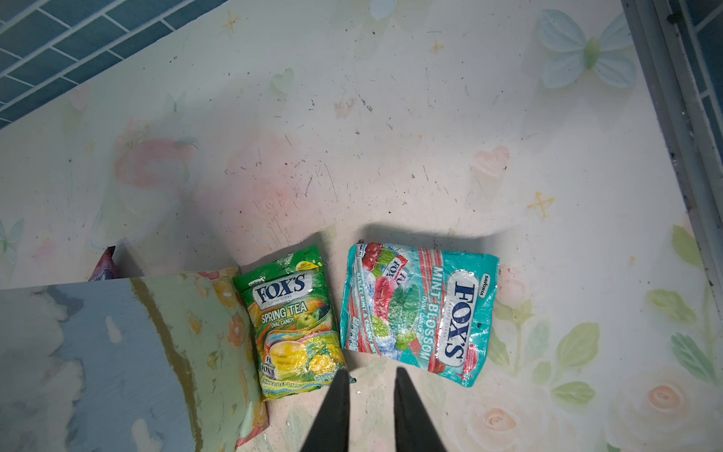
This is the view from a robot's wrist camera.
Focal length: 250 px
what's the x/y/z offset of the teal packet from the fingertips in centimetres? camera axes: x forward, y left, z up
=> (17.6, -5.5, -0.7)
